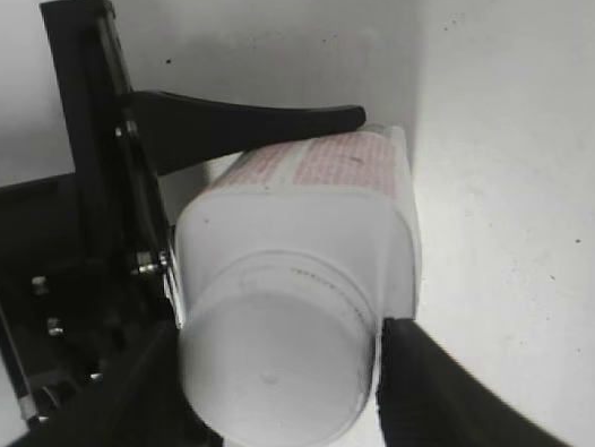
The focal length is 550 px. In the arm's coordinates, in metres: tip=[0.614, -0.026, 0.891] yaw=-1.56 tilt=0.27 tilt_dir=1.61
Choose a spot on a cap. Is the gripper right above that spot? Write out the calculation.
Cap: pixel (274, 379)
Spot straight below the gripper: (281, 361)
Offset right in the image ≈ 0.002 m
Offset up in the image ≈ 0.008 m (as if seen from straight overhead; perspective puts the point's pixel below the landing spot)
Image right, in the arm's axes = (cos(yaw), sin(yaw)) = (cos(-1.56), sin(-1.56)) = (0.011, -1.000)
Image up, in the arm's axes = (-sin(yaw), cos(yaw)) = (1.000, 0.011)
Move = offset right × image right + offset up × image up = 0.002 × (0.011, -1.000) + 0.008 × (1.000, 0.011) = (0.008, -0.002) m
Goal = tip + move = (0.614, -0.026) + (0.008, -0.002) = (0.622, -0.028) m
Distance to move = √(0.008² + (-0.002)²) = 0.008 m
Lined up (within 0.02 m)? 0.008 < 0.02, so yes
